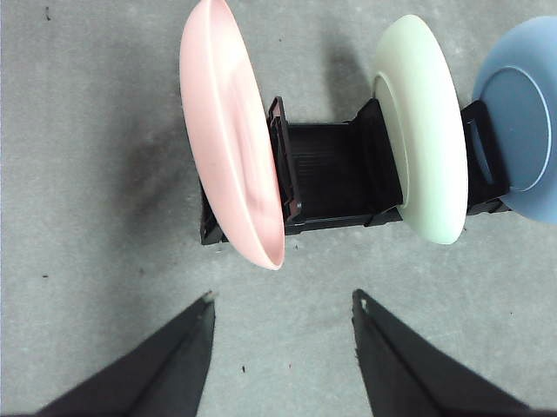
1. How far does the hand need to go straight ahead to be even with the green plate located at (422,130)?
Options: 17.8 cm | 10.1 cm | 31.5 cm | 5.7 cm
17.8 cm
2. wrist view, fingers at the pink plate located at (231,148), up or down?
Options: up | down
up
3. How far is the rack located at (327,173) from the end of the gripper fingers?
Options: 21.2 cm | 9.9 cm | 31.0 cm | 14.5 cm
31.0 cm
4. Along the gripper frame's vertical axis, how far is the green plate located at (422,130) from where the gripper points?
Options: up by 2.5 cm | down by 2.5 cm
up by 2.5 cm
5. My fingers vs the pink plate located at (231,148): how far apart, left to right?
Options: right by 3.0 cm | left by 3.0 cm
left by 3.0 cm
6. how far ahead of the gripper tips is the pink plate located at (231,148) along its axis
Options: 4.6 cm | 22.2 cm | 10.1 cm
10.1 cm
7. Left/right offset of the green plate located at (422,130) with respect to the end effector?
Options: left by 9.6 cm | right by 9.6 cm
right by 9.6 cm
